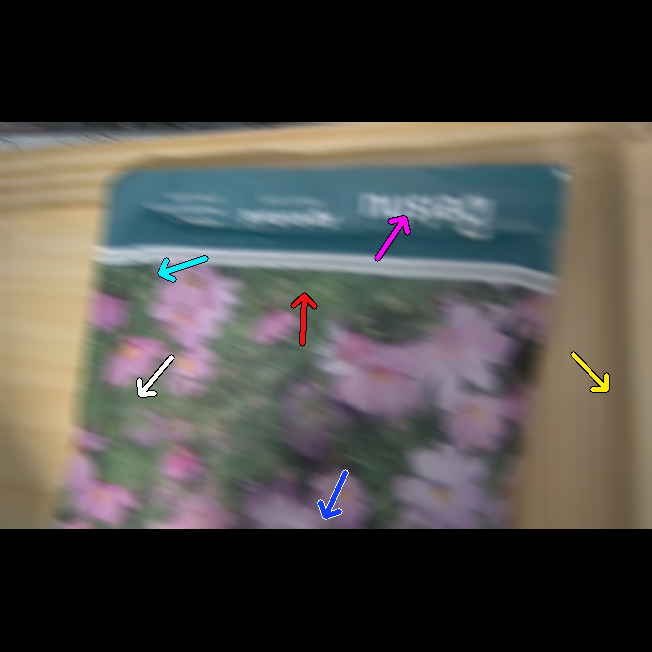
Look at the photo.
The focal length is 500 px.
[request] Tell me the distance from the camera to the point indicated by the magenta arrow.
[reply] About 4 inches from the camera.
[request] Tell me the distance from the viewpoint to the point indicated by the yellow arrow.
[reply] Looks like 4 inches.
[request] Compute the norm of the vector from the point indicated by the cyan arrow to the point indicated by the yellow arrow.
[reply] Somewhere around 4 inches.
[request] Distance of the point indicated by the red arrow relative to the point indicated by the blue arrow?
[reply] Somewhere around 2 inches.
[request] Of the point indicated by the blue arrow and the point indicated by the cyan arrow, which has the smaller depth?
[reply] The nearer one is the point indicated by the blue arrow.
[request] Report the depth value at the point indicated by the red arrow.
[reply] Close to 5 inches.
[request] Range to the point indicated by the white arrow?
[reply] Estimated at 5 inches.
